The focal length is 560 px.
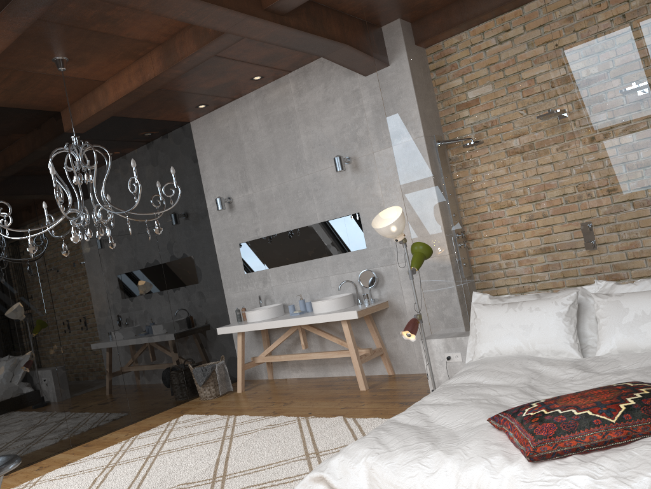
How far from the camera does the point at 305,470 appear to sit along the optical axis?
357cm

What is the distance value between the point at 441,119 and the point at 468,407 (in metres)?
2.45

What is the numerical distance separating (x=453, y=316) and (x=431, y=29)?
228 centimetres

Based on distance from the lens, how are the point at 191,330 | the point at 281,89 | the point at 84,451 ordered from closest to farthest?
1. the point at 84,451
2. the point at 281,89
3. the point at 191,330

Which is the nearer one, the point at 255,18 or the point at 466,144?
the point at 255,18

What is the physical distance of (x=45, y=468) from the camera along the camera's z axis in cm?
491

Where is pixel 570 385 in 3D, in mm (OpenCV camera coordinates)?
(1300, 747, 2991)

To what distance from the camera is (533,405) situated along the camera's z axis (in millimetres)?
2329

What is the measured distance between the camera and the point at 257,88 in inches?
255

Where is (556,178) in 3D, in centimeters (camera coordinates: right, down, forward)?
(163, -47, 399)

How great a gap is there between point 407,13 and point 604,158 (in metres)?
1.92

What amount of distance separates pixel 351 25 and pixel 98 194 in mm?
3216

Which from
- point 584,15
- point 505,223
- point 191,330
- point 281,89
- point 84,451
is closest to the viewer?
point 584,15

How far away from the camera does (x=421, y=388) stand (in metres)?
5.01

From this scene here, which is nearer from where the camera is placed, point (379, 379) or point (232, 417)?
point (232, 417)

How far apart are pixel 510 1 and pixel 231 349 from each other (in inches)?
198

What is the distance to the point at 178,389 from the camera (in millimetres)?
6431

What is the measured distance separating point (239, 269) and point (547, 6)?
448 cm

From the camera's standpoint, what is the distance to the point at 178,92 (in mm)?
6057

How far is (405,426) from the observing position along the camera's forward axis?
110 inches

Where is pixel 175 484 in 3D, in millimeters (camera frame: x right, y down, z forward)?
(-1010, 1612, 3787)

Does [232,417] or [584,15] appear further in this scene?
[232,417]

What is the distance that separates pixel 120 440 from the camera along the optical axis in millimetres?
5354
